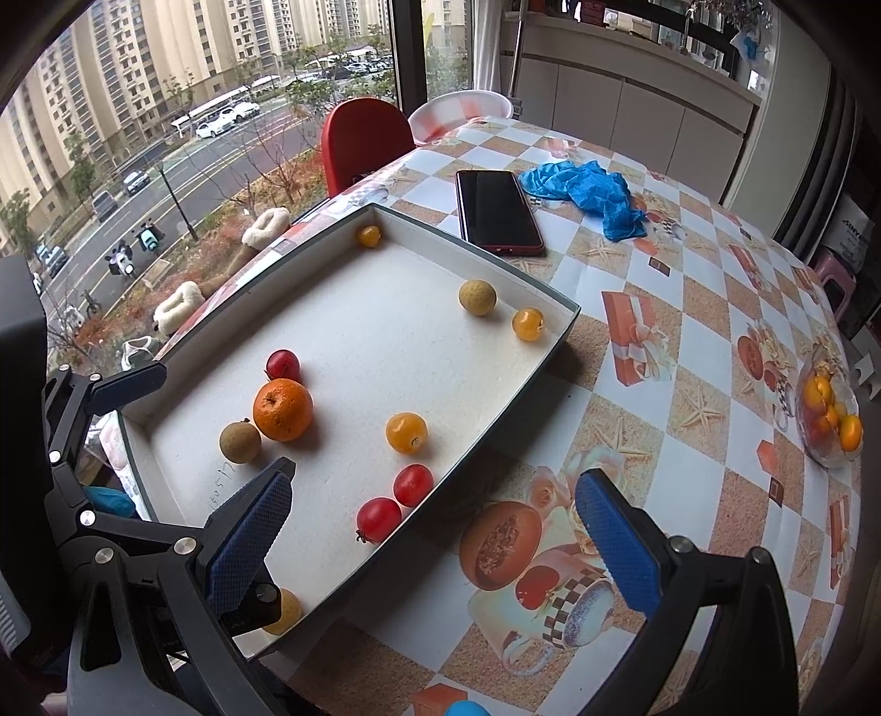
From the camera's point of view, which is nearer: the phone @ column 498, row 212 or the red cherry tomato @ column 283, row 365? The red cherry tomato
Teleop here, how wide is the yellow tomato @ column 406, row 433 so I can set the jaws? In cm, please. About 2.4 centimetres
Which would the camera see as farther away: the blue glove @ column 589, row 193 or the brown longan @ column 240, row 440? The blue glove
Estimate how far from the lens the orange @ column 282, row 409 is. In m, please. About 0.175 metres
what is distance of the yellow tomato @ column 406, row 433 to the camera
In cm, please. About 17.9 centimetres
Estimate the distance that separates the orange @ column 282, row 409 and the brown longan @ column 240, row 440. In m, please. About 0.034 metres
